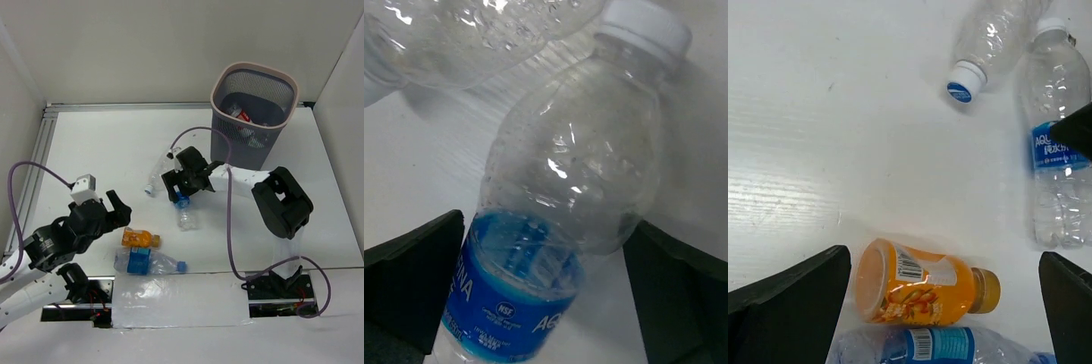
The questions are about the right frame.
1. From the tips of the fingers, how far forward along the approach axis is the orange bottle at (926, 291)?
Options: 2 cm | 4 cm
4 cm
2. Is the orange bottle at (926, 291) leftwards compared to the claw?
Options: Yes | No
Yes
